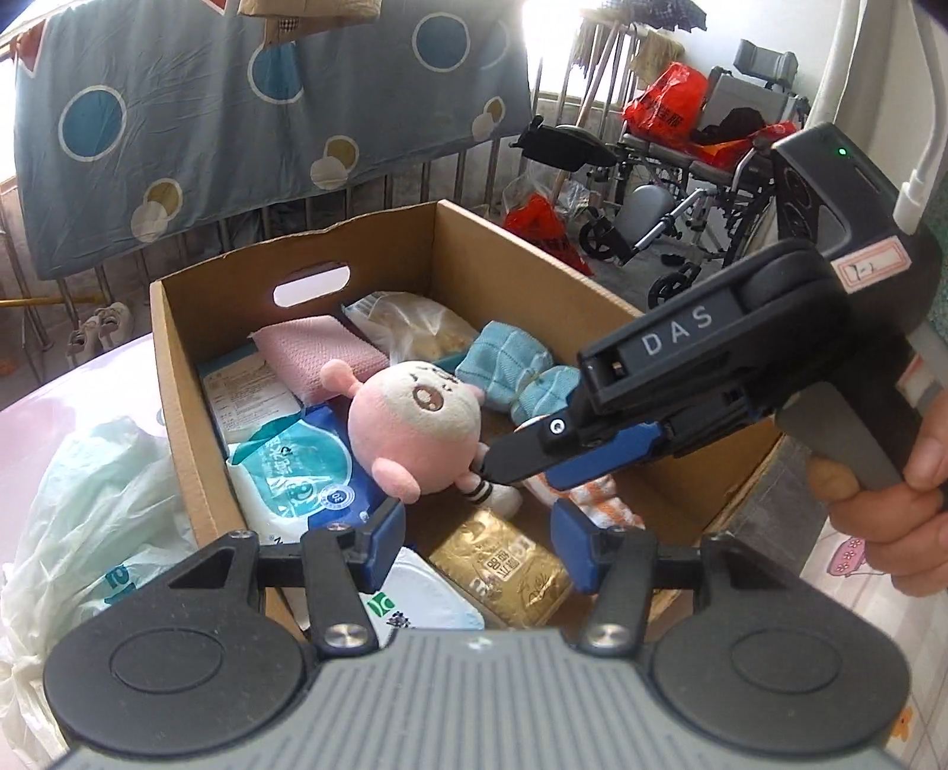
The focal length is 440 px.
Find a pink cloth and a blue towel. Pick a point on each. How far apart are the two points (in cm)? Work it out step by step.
Pink cloth: pixel (297, 349), depth ≈ 33.4 cm
Blue towel: pixel (518, 378), depth ≈ 34.3 cm
Gap in the image plane ≈ 17.8 cm
Depth gap = 34.3 − 33.4 = 0.9 cm
Total distance = √(gap in the image plane² + depth gap²) = √(17.8² + 0.9²) = 17.8 cm
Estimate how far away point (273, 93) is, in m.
0.937
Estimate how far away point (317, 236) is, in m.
0.366
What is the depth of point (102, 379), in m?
0.348
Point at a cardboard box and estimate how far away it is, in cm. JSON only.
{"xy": [436, 250], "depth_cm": 45.1}
